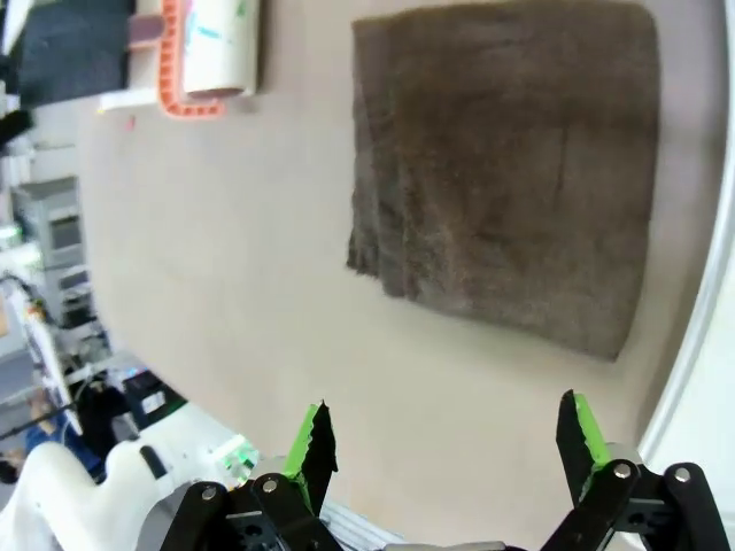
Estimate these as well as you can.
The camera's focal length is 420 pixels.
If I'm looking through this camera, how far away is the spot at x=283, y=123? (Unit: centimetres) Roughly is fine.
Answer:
27 centimetres
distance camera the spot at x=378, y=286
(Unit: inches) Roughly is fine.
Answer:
10 inches
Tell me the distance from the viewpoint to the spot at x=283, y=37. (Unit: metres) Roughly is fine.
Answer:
0.25 metres
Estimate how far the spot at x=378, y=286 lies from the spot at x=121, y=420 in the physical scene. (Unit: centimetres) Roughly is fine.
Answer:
257 centimetres
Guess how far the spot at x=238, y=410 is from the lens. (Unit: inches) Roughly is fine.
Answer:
16 inches
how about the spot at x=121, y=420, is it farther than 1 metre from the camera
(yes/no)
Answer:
yes
